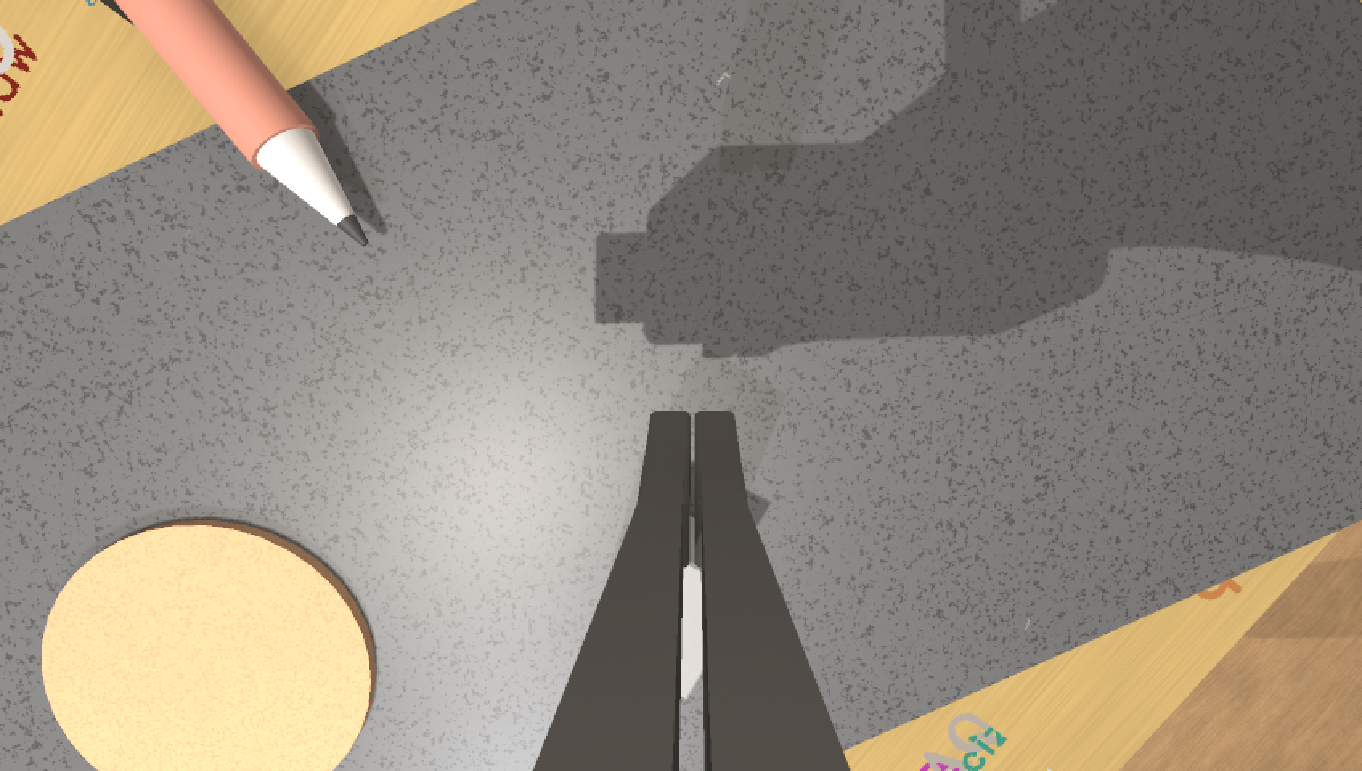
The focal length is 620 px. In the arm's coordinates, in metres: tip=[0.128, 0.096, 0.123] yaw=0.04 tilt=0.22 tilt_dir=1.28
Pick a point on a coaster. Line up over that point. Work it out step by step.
Coaster: pixel (207, 654)
Spot straight below the gripper: (679, 396)
Offset right in the image ≈ -0.146 m
Offset up in the image ≈ -0.077 m
Image right, in the arm's axes = (cos(yaw), sin(yaw)) = (cos(0.04), sin(0.04)) = (0.999, 0.040)
Image up, in the arm's axes = (-sin(yaw), cos(yaw)) = (-0.040, 0.999)
Move = offset right × image right + offset up × image up = -0.146 × (0.999, 0.040) + (-0.077) × (-0.040, 0.999) = (-0.143, -0.083) m
Goal = tip + move = (0.128, 0.096) + (-0.143, -0.083) = (-0.015, 0.013) m
Length of the move = √((-0.143)² + (-0.083)²) = 0.165 m
Lined up to begin with (within 0.02 m)? 0.165 ≥ 0.02, so no
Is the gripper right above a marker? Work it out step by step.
Marker: pixel (244, 100)
Spot straight below the gripper: (679, 396)
Offset right in the image ≈ -0.109 m
Offset up in the image ≈ 0.079 m
Image right, in the arm's axes = (cos(yaw), sin(yaw)) = (cos(0.04), sin(0.04)) = (0.999, 0.040)
Image up, in the arm's axes = (-sin(yaw), cos(yaw)) = (-0.040, 0.999)
Move = offset right × image right + offset up × image up = -0.109 × (0.999, 0.040) + 0.079 × (-0.040, 0.999) = (-0.112, 0.075) m
Goal = tip + move = (0.128, 0.096) + (-0.112, 0.075) = (0.016, 0.171) m
Length of the move = √((-0.112)² + 0.075²) = 0.135 m
Lined up (within 0.02 m)? 0.135 ≥ 0.02, so no
